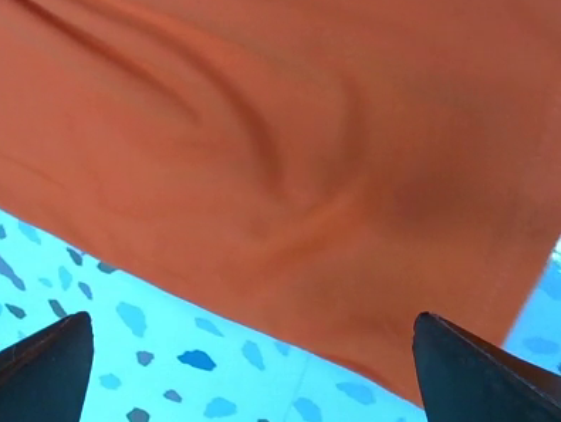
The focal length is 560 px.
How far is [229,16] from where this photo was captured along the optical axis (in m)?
0.199

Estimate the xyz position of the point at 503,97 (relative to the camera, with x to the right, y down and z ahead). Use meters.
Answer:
(0.069, -0.035, 0.180)

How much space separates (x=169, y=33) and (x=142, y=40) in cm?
1.2

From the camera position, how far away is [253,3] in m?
0.195

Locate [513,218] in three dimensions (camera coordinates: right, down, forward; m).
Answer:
(0.078, 0.003, 0.192)

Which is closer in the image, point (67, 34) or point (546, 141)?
point (546, 141)

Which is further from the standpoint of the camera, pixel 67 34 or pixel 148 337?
pixel 148 337

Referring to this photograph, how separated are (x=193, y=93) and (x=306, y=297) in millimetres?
92

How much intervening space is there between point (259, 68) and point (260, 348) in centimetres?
11.9

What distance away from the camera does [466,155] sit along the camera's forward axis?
0.623ft

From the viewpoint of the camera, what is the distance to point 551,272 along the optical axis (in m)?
0.194

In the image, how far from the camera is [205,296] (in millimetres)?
245

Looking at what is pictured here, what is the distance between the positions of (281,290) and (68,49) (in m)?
0.129

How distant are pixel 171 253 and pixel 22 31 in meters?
0.109

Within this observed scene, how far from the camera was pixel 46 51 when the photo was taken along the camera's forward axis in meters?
0.228

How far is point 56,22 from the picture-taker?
0.222 meters

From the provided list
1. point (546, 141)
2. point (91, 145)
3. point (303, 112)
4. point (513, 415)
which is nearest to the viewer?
point (513, 415)

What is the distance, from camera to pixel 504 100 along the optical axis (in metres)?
0.180

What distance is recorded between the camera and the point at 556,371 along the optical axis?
0.205m

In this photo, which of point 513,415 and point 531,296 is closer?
point 513,415

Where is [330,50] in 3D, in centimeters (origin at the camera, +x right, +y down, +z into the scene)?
(1.6, -5.3, 19.3)

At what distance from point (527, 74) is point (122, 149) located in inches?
5.99

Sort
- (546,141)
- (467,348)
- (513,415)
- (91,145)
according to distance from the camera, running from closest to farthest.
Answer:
(513,415) → (467,348) → (546,141) → (91,145)
